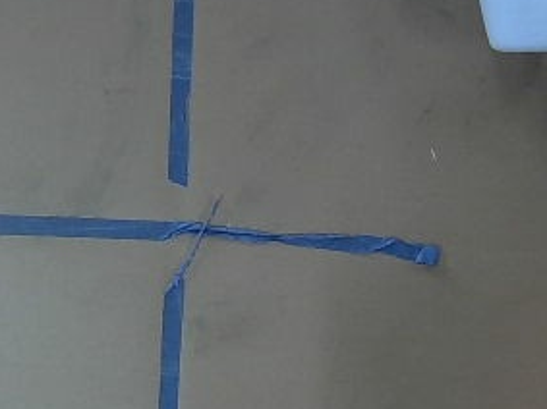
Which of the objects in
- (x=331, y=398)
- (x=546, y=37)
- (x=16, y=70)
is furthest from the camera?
(x=331, y=398)

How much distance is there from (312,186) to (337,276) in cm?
4.9

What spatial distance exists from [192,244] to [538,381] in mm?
196

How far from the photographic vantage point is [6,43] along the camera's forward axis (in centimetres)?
43.7

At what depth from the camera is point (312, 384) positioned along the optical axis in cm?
46.5

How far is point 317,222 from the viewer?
0.458 meters

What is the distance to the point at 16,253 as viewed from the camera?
1.464ft

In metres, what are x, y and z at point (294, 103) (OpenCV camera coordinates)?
(0.010, -0.051, 0.451)

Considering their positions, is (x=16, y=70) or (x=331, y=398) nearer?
(x=16, y=70)

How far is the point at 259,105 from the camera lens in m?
0.450

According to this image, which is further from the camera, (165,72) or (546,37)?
(165,72)

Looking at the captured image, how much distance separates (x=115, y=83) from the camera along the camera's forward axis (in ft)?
1.454

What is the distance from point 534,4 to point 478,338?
0.173 m

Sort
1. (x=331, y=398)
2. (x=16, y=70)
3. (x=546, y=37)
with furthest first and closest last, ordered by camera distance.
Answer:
1. (x=331, y=398)
2. (x=16, y=70)
3. (x=546, y=37)

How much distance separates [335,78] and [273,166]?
2.12 inches

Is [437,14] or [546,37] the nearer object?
[546,37]

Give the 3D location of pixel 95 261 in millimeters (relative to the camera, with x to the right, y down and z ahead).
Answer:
(-90, 29, 450)

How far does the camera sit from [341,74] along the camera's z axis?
0.452 metres

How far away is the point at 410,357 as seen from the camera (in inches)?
18.43

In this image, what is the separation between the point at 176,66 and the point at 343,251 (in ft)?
0.412

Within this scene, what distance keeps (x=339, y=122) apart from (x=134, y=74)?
0.105 meters

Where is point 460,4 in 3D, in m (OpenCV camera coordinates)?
(0.093, -0.100, 0.454)

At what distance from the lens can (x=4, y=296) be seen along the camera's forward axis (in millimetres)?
448
